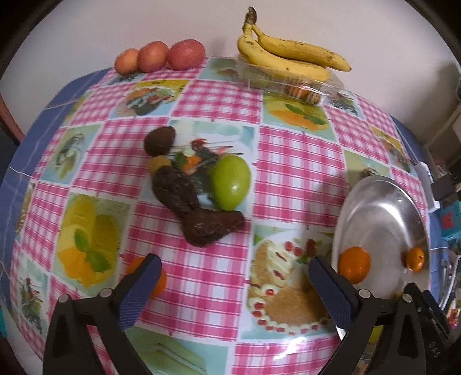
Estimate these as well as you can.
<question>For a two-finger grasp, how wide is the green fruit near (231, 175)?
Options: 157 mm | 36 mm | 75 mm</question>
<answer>36 mm</answer>
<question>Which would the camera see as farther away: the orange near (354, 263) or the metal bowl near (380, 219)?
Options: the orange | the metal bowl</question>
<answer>the metal bowl</answer>
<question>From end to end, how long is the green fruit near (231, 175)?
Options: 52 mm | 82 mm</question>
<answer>52 mm</answer>
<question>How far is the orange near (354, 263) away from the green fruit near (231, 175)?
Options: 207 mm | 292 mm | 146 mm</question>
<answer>146 mm</answer>
